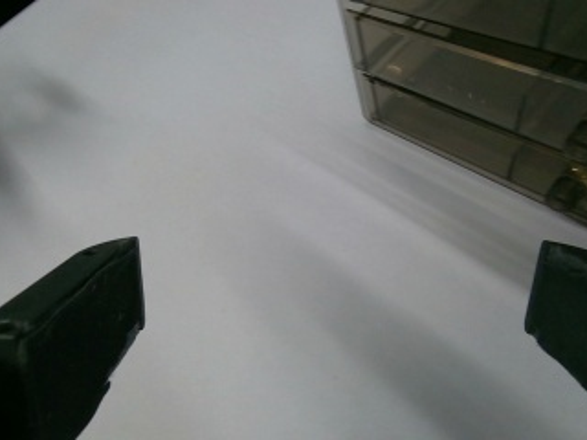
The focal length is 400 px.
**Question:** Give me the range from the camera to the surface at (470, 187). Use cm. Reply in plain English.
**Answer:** The depth of the surface at (470, 187) is 18.2 cm.

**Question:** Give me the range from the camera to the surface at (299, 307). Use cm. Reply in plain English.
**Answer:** The depth of the surface at (299, 307) is 18.0 cm.

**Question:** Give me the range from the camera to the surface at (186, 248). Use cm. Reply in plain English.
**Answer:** The depth of the surface at (186, 248) is 21.8 cm.

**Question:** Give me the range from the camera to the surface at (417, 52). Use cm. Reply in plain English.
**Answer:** The depth of the surface at (417, 52) is 15.4 cm.

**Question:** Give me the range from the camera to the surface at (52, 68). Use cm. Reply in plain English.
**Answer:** The depth of the surface at (52, 68) is 37.6 cm.

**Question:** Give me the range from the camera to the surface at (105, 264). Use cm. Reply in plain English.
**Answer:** The depth of the surface at (105, 264) is 7.5 cm.

